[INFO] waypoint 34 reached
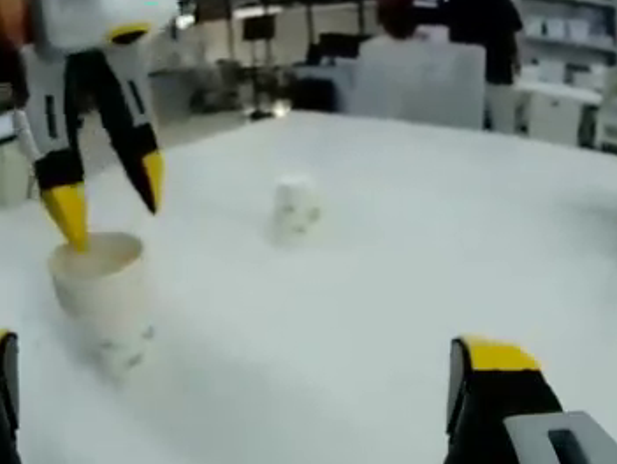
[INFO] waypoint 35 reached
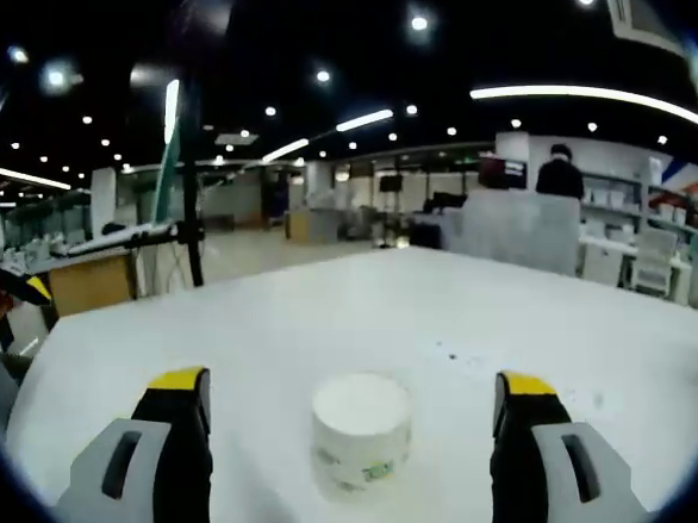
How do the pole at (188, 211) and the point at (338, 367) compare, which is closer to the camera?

The point at (338, 367)

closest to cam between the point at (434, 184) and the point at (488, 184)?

The point at (488, 184)

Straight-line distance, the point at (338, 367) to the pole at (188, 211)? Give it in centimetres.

57.9 cm

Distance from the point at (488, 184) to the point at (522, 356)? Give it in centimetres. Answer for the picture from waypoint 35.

256.9 cm

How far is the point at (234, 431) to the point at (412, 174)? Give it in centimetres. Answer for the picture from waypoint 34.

57.4 cm

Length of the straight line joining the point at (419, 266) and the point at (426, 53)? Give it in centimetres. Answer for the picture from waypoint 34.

91.3 cm

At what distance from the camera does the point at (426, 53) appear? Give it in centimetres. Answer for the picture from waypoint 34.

106.0 cm

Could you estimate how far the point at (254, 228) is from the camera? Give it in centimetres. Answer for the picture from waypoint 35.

539.5 cm

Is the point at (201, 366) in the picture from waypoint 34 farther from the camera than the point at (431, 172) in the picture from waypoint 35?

No

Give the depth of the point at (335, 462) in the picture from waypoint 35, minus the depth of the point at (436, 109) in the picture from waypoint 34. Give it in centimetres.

-97.6 cm

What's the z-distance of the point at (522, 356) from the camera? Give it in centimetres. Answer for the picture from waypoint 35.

25.0 cm

